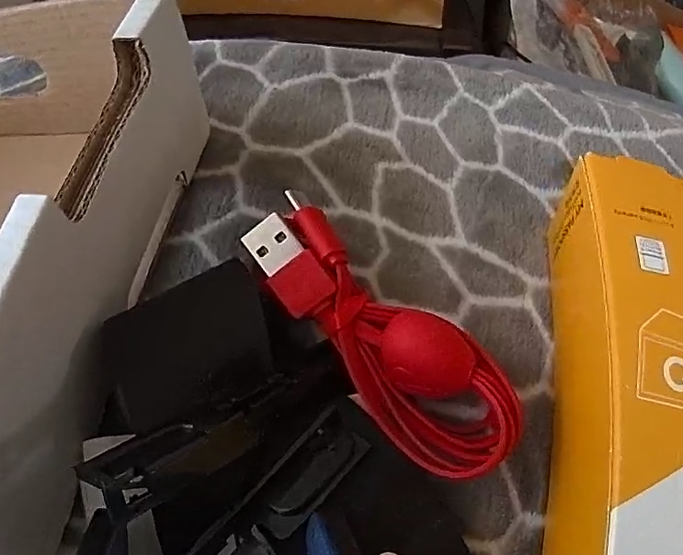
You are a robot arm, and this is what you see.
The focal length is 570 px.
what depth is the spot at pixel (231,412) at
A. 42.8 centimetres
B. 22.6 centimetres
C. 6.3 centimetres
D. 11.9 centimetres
D.
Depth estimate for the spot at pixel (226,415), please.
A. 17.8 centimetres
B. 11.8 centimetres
B.
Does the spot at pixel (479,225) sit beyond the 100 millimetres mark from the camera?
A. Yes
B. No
A.
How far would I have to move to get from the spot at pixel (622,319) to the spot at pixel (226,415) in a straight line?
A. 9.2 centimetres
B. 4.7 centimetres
A.
